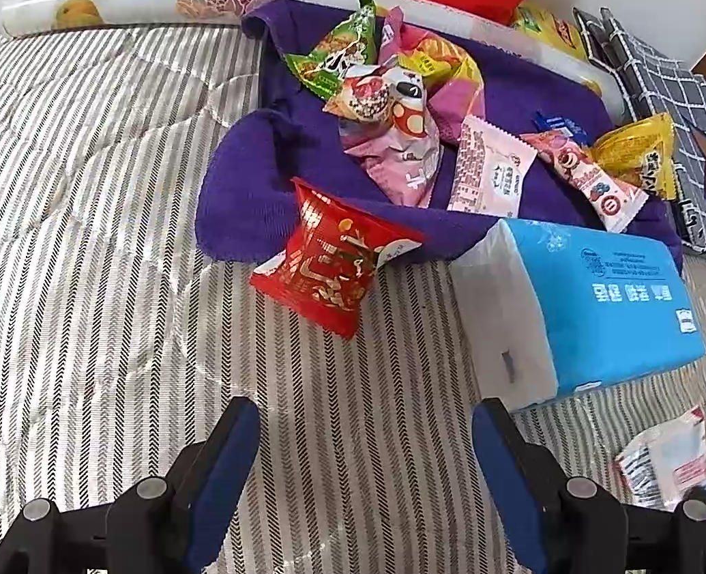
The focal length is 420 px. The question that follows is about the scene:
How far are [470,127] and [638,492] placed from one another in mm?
260

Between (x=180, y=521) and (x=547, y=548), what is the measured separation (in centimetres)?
6.9

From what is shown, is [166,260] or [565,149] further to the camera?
[565,149]

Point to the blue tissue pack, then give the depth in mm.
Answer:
(585,302), 171 mm

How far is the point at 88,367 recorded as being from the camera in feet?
0.514

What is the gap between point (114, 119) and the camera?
0.221 metres

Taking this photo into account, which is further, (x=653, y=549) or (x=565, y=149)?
(x=565, y=149)

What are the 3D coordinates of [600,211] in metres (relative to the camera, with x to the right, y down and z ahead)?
(0.169, -0.053, 0.249)

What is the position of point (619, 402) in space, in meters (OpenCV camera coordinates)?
(0.175, 0.075, 0.227)

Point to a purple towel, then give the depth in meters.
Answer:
(251,179), 0.179 meters

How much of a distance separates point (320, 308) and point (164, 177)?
11.7 cm

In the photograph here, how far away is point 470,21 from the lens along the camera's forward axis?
30.7 centimetres

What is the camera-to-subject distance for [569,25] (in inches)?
16.46

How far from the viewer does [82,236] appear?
0.183 m

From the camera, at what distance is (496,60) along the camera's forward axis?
32.5cm

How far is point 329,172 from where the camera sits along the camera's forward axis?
0.235 meters

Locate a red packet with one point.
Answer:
[329,261]

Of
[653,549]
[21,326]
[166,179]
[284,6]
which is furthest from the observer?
[284,6]

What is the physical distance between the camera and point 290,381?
0.594 feet

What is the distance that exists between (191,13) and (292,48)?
0.316 ft
